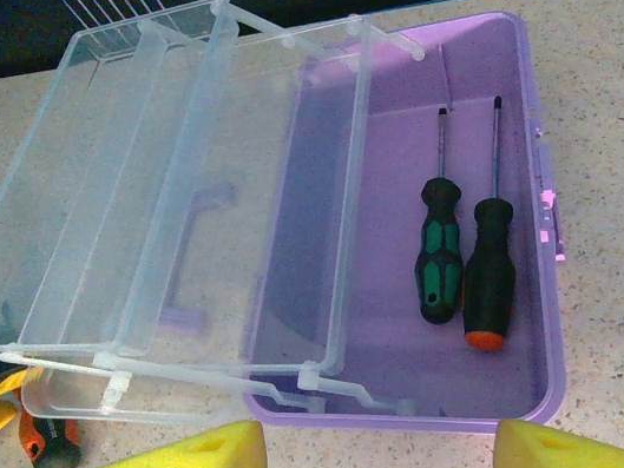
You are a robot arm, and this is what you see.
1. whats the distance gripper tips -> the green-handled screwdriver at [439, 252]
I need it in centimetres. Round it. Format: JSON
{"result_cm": 20}
